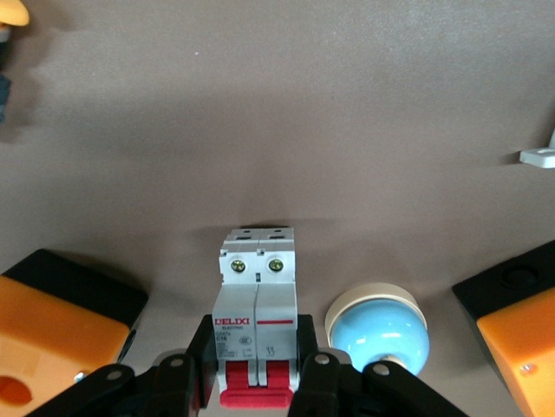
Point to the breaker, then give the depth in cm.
(257, 313), 14.2 centimetres
